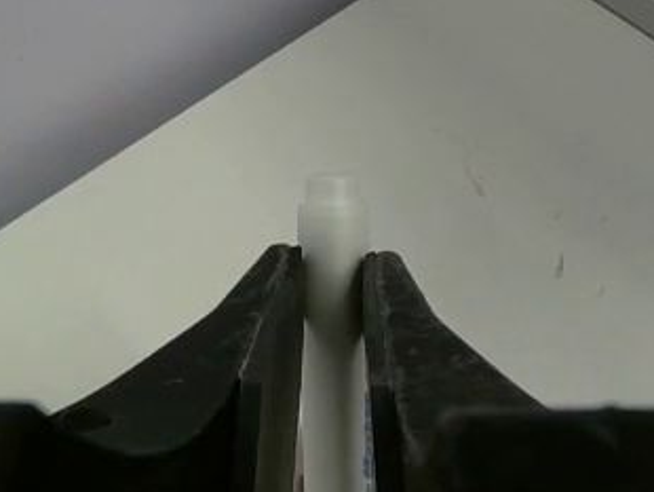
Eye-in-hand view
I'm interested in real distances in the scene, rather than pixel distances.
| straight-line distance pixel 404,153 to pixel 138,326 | 142 millimetres |
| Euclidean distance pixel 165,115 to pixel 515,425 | 413 millimetres |
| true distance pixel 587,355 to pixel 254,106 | 196 millimetres |
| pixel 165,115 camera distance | 430 millimetres |
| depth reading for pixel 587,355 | 329 millimetres |
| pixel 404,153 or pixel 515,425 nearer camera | pixel 515,425 |
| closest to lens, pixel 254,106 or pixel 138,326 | pixel 138,326 |
